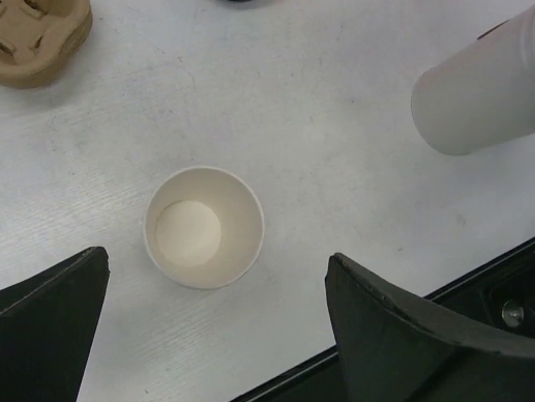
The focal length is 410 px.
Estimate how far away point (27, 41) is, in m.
0.334
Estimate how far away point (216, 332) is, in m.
0.373
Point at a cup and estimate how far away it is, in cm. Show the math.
Position in the image: (496, 93)
Edges: (477, 40), (534, 131)
Size in the image = sqrt((534 - 477)**2 + (131 - 40)**2) = 107 px
True size ~ 9.8 cm
Depth = focal length * true size / size in the image = 410 * 9.8 / 107 = 37.6 cm
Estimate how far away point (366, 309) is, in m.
0.103
